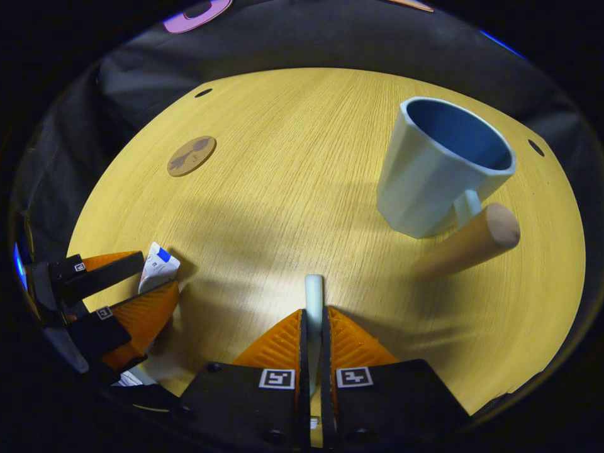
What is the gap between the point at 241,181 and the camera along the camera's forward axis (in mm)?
216

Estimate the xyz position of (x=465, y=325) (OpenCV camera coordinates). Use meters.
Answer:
(0.148, 0.103, 0.115)

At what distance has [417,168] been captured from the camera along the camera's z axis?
9.4cm

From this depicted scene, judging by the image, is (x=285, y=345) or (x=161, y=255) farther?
(x=161, y=255)

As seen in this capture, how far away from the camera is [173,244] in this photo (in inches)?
7.77

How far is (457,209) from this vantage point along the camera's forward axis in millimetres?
87

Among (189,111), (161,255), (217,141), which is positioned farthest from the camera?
(189,111)

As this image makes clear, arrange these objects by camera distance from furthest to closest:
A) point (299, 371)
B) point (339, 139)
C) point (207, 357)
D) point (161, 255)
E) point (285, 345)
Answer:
point (339, 139) > point (161, 255) > point (207, 357) > point (285, 345) > point (299, 371)

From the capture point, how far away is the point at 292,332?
107 millimetres

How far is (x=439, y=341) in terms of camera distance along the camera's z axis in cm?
11.5

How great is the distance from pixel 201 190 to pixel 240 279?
0.446ft

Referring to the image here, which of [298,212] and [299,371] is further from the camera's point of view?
[298,212]

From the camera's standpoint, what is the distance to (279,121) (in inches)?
10.07

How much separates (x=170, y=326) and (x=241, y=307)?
0.10 m

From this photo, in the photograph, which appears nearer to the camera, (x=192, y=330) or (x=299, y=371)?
(x=299, y=371)

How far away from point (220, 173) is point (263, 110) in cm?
15.7

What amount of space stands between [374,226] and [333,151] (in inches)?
4.40

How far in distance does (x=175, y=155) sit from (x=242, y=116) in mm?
134

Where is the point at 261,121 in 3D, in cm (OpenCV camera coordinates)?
(-6.4, -18.1, 26.4)

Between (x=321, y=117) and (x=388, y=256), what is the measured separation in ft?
0.75

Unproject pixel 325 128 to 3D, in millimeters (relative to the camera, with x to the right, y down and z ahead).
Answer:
(29, -146, 234)

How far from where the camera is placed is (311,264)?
0.17 meters

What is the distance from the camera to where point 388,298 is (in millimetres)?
143
